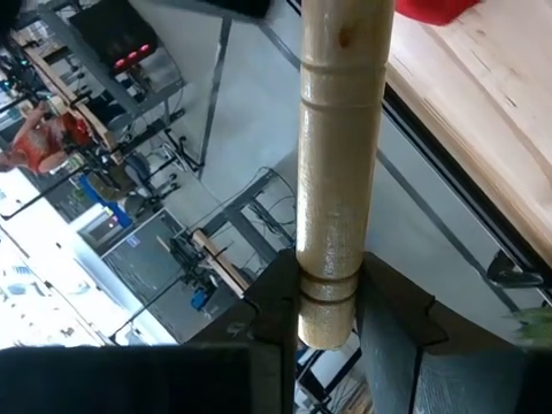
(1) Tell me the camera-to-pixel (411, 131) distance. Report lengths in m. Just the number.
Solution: 0.45
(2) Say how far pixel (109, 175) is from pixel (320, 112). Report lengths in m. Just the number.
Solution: 4.32
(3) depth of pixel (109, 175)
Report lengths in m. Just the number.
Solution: 4.01
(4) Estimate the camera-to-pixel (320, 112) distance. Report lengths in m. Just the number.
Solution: 0.07
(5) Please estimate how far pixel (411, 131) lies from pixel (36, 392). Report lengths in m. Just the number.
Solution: 0.47
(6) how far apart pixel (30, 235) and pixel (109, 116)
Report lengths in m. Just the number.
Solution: 1.75
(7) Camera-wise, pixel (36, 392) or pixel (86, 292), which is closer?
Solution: pixel (36, 392)
